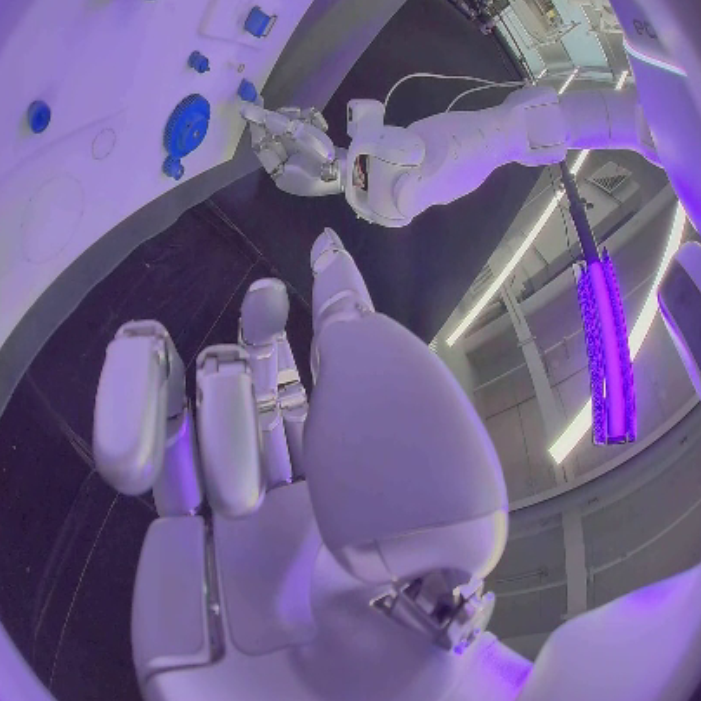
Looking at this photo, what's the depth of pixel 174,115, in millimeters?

137

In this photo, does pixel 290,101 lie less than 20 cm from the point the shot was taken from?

nope

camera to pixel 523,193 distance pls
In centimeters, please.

112.2

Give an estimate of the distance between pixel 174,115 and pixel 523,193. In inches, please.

67.4

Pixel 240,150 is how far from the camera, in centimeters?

33.0

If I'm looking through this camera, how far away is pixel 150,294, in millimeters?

535

